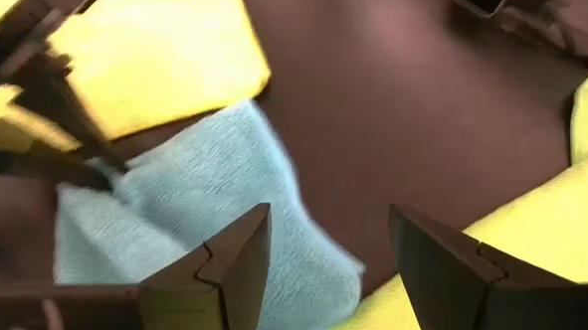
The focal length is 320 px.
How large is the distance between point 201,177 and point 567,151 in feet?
0.863

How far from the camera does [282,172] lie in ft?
0.701

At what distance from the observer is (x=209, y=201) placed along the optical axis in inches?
7.85

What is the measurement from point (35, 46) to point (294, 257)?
173 millimetres

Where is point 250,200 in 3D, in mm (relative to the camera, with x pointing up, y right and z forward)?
(-22, -27, 201)

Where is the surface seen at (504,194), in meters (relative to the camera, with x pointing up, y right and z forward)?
(-0.020, 0.146, 0.217)

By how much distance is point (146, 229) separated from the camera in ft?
0.646

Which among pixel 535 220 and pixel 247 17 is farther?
pixel 247 17

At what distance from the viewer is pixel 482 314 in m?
0.060

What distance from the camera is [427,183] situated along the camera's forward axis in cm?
22.1

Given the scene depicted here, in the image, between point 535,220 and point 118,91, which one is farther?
point 118,91

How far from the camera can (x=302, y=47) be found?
0.898 feet

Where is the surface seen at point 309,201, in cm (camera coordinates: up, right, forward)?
(-2.4, 1.1, 21.5)

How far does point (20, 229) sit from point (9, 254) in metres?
0.016

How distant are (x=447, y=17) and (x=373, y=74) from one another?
102 mm

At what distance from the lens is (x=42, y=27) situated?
0.538 ft

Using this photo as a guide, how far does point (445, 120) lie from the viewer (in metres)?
0.243

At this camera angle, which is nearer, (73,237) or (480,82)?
(73,237)

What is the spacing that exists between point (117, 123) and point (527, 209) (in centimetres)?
28.7

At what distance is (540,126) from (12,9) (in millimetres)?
338

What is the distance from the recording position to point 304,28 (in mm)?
283
